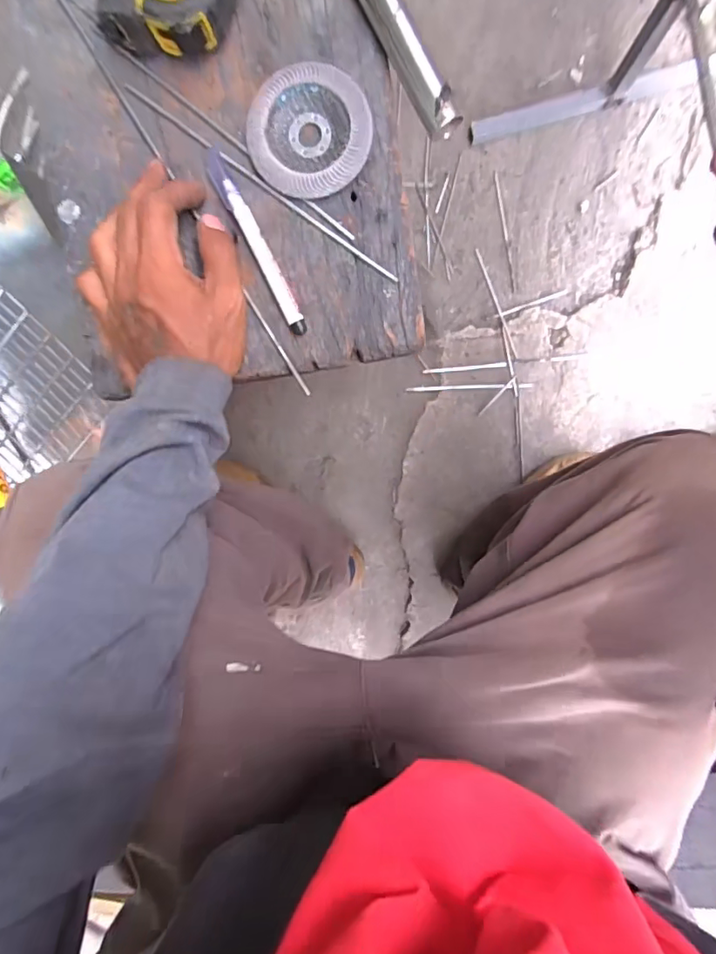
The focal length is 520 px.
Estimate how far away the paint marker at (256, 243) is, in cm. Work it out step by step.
Opposite edges: (207, 153), (303, 333)
Real size parallel to the image plane ≈ 14.0 cm
Apparent size = √((303 - 207)² + (333 - 153)²) = 204 px
Depth = focal length × real size / apparent size = 520 × 14.0 / 204 = 35.7 cm
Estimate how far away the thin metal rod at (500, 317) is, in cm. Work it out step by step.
Opposite edges: (479, 252), (517, 395)
Real size parallel to the image plane ≈ 21.0 cm
Apparent size = √((517 - 479)² + (395 - 252)²) = 148 px
Depth = focal length × real size / apparent size = 520 × 21.0 / 148 = 73.8 cm
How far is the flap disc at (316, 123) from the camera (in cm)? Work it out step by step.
Opposite edges: (309, 61), (309, 200)
Real size parallel to the image plane ≈ 9.3 cm
Apparent size = 200 - 61 = 139 px
Depth = focal length × real size / apparent size = 520 × 9.3 / 139 = 34.8 cm
